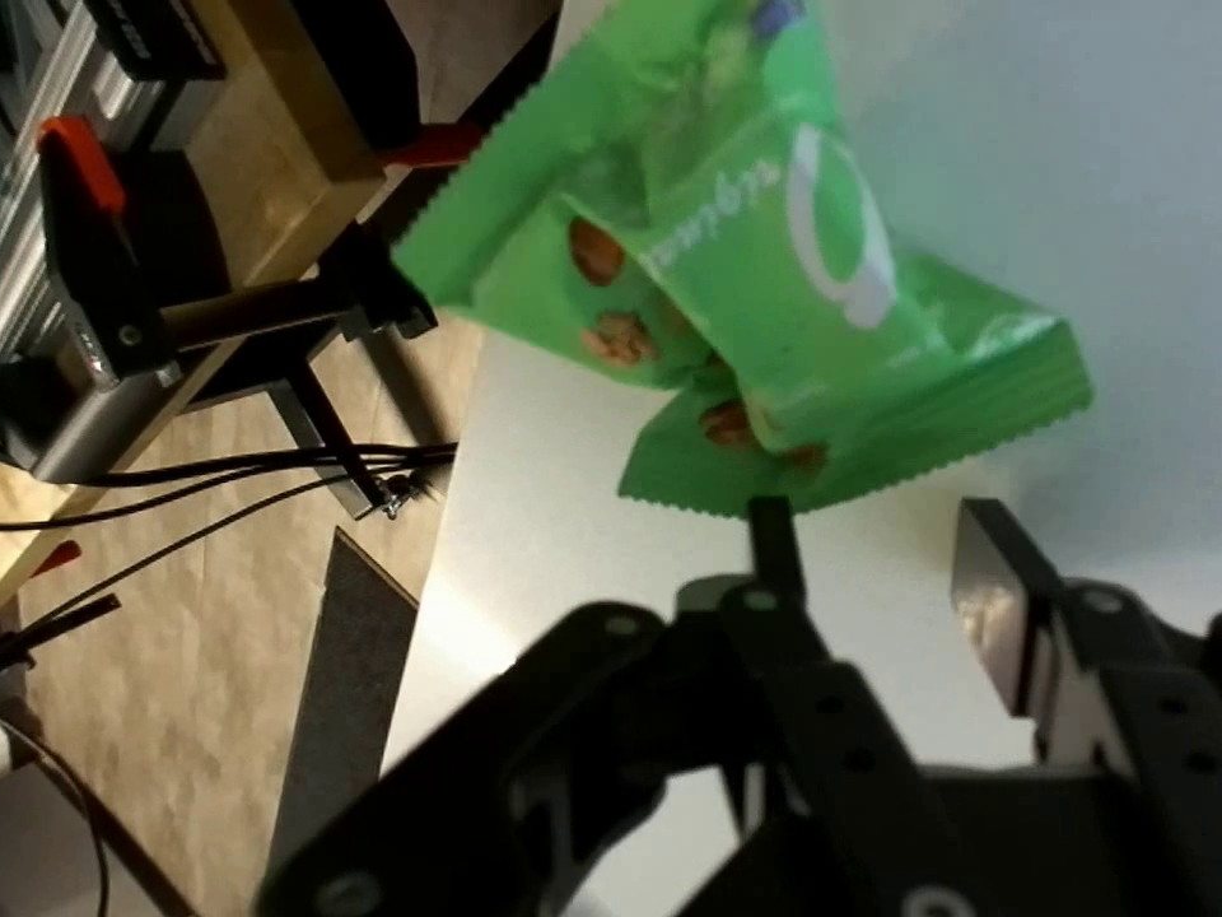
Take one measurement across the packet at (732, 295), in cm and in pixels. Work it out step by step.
Physical size ≈ 8.7 cm
Edge pixels: (550, 71), (888, 487)
Size in the image = √((888 - 550)² + (487 - 71)²) = 536 px
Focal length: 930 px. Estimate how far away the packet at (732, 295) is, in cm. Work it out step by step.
Distance = focal length × physical size / size in the image = 930 × 8.7 / 536 = 15.1 cm
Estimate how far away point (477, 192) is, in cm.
16.3
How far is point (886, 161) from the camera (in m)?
0.161
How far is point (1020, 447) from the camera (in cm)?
16.5
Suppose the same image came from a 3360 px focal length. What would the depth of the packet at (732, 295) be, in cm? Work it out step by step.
Distance = focal length × physical size / size in the image = 3360 × 8.7 / 536 = 54.5 cm
